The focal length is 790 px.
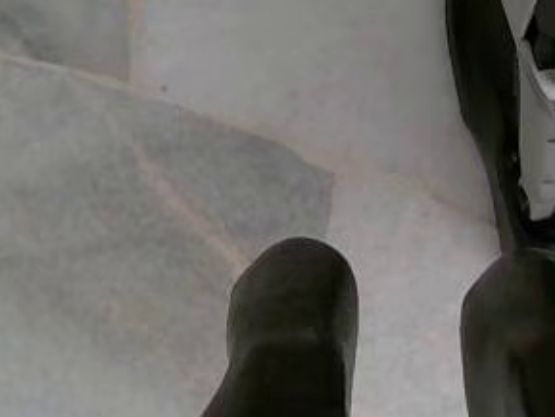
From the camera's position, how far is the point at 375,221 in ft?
1.57

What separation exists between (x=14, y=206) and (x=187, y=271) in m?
0.12

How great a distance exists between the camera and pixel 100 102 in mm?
501

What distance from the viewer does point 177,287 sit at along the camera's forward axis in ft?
1.67

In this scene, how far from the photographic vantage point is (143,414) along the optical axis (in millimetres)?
525

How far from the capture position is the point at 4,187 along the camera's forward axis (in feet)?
1.72

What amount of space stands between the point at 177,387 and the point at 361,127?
209mm

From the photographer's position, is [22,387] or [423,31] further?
[22,387]

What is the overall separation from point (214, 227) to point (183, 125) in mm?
66

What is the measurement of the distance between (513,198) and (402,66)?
107 mm

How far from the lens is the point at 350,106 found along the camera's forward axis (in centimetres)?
47.3

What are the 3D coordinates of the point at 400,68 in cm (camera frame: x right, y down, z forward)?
(7.4, -8.3, 46.5)

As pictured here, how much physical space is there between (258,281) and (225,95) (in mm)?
399

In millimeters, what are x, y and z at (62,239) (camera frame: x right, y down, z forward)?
(-138, 21, 521)

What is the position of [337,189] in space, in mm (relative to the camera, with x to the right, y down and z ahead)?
(37, -11, 481)

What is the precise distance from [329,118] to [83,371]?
0.24m

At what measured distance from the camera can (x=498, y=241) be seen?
1.543ft

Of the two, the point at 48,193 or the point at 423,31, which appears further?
the point at 48,193

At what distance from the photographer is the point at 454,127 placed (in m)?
0.47

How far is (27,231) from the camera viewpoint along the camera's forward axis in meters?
0.53
